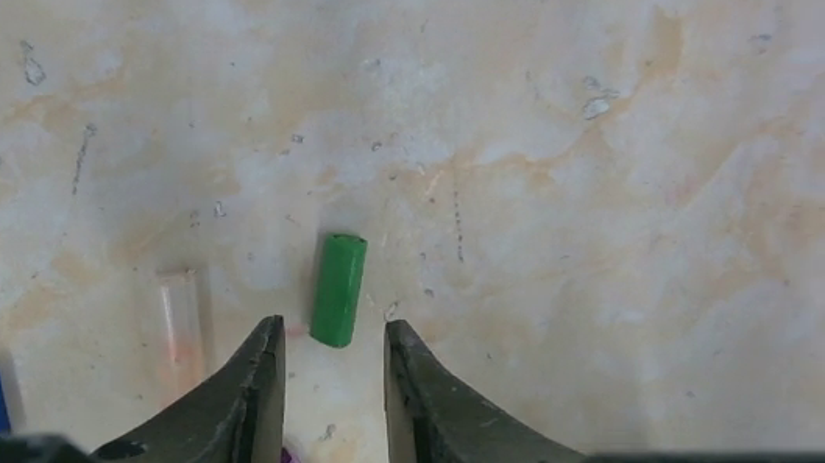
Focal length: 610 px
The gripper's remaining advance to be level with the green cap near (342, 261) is 1.1 inches.
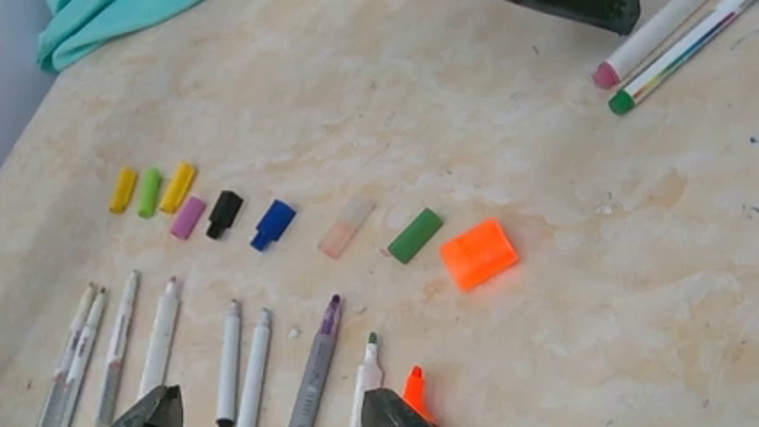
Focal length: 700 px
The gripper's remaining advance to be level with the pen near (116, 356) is 7.6 inches.
